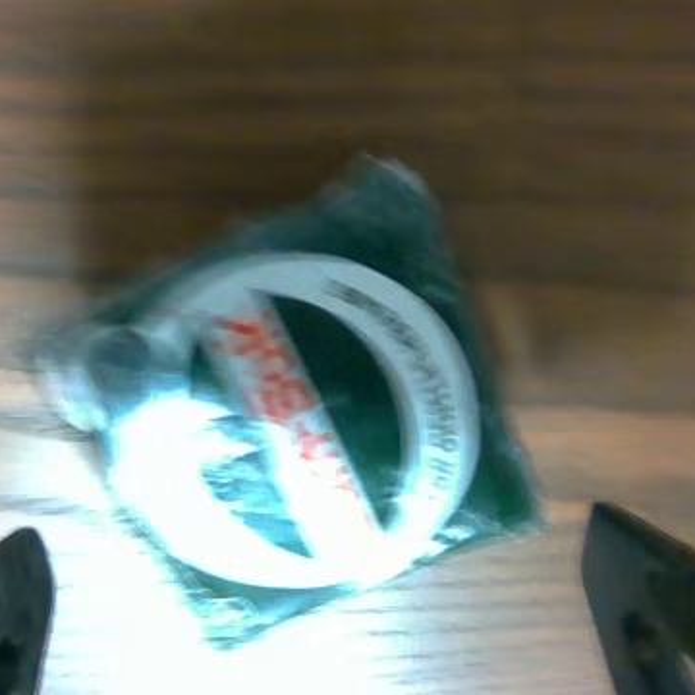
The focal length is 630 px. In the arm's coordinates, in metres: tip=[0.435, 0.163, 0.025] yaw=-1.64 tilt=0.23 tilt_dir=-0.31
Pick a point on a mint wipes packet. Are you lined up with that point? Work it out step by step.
Mint wipes packet: at (277, 379)
Spot straight below the gripper: (297, 566)
Offset right in the picture ≈ -0.003 m
Offset up in the picture ≈ 0.030 m
Picture right, in the arm's axes = (cos(yaw), sin(yaw)) = (cos(-1.64), sin(-1.64)) = (-0.069, -0.998)
Picture up, in the arm's axes = (-sin(yaw), cos(yaw)) = (0.998, -0.069)
Move = offset right * picture right + offset up * picture up = -0.003 * (-0.069, -0.998) + 0.030 * (0.998, -0.069) = (0.030, 0.001) m
Target = tip + move = (0.435, 0.163) + (0.030, 0.001) = (0.465, 0.164) m
Distance to move = sqrt(0.030^2 + 0.001^2) = 0.030 m
Lined up (within 0.02 m)? 0.030 >= 0.02, so no
